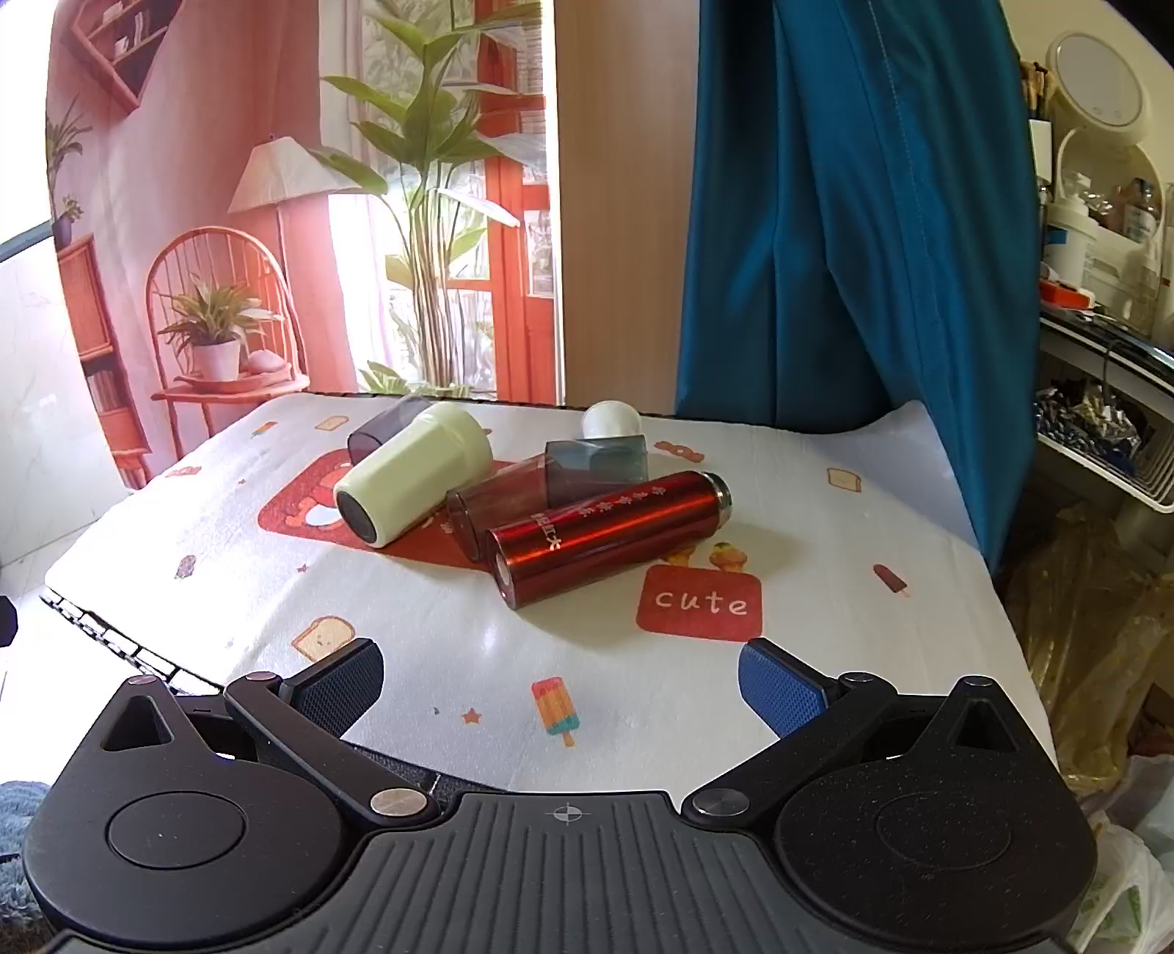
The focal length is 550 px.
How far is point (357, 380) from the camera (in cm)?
94.9
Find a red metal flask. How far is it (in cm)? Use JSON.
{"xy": [602, 536], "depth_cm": 39.2}
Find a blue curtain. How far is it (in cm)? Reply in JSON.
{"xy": [844, 221], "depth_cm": 40.6}
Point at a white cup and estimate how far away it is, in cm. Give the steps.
Pixel: (611, 420)
Edges: (581, 421), (641, 417)
Size in the image = √((641 − 581)² + (421 − 417)²) = 60 px
True size ≈ 6.1 cm
Depth = focal length × true size ÷ size in the image = 550 × 6.1 ÷ 60 = 55.9 cm
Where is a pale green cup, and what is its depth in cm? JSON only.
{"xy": [412, 474], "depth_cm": 44.8}
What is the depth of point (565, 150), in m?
0.673
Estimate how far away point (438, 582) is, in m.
0.424
